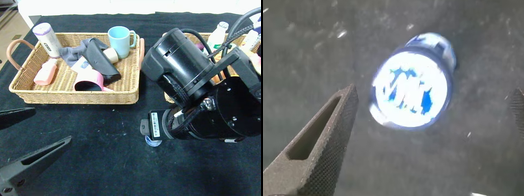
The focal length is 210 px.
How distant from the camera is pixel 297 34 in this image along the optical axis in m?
0.22

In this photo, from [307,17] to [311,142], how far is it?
150 mm

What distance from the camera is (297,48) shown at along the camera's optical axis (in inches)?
8.76

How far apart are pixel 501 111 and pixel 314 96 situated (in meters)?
0.19

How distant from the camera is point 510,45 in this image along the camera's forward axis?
166mm

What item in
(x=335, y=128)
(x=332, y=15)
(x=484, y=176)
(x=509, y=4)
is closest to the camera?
(x=335, y=128)

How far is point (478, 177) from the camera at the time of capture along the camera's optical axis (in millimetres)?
222

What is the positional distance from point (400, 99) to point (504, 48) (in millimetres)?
108

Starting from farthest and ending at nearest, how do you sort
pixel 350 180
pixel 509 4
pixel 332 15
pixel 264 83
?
pixel 350 180 > pixel 264 83 > pixel 332 15 > pixel 509 4

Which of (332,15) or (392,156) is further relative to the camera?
(392,156)

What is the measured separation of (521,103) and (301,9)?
0.653 feet

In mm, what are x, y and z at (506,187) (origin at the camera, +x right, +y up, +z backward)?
(124, -99, -217)

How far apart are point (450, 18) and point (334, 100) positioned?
0.12 m

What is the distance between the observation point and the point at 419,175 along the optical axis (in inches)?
9.59

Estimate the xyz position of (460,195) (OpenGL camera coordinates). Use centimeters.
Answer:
(7.9, -11.6, -23.8)

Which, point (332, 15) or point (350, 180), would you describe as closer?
point (332, 15)

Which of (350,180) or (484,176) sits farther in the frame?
(350,180)

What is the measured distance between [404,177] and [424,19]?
17.7 centimetres

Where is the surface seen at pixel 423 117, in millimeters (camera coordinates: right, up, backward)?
(18, -12, -123)

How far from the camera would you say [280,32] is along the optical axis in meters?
0.22

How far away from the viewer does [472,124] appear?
200 millimetres

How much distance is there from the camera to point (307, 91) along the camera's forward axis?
240mm

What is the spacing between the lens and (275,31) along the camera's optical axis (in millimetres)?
222
